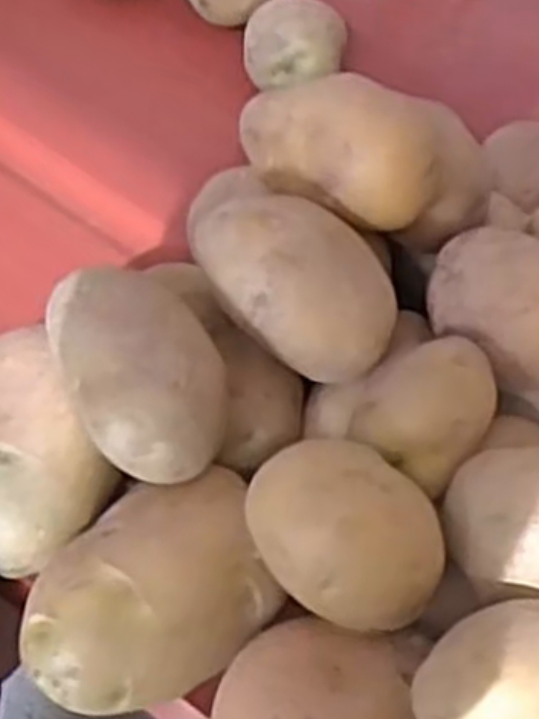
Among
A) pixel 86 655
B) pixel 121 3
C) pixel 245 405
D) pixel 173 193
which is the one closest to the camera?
pixel 86 655

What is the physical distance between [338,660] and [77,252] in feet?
0.75

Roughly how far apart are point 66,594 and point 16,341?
0.319 ft

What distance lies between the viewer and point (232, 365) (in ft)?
1.23

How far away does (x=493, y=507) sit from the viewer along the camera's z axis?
321 mm

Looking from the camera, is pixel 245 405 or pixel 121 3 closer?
pixel 245 405

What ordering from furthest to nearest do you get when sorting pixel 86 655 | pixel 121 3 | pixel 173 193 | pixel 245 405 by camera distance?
pixel 121 3 → pixel 173 193 → pixel 245 405 → pixel 86 655

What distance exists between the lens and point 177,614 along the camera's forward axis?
0.32 m

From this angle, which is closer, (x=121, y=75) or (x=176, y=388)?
(x=176, y=388)

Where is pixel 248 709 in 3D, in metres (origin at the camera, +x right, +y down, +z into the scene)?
(-0.006, 0.101, 0.313)

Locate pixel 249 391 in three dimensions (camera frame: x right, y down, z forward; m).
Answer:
(-0.007, 0.011, 0.375)

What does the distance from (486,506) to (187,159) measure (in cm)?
25.0

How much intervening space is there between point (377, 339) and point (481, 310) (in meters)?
0.04

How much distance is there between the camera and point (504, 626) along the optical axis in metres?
0.29

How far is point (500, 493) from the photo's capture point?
32.1 centimetres

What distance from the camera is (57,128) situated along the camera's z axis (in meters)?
0.50

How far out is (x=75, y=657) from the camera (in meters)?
0.31

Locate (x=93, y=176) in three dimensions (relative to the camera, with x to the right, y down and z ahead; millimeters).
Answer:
(-78, -81, 492)

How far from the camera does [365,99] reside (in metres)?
0.38

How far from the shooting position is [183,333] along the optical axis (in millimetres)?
347

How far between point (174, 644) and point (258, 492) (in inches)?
1.97

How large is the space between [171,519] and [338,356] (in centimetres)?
8.0

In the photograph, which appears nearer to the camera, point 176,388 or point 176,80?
point 176,388
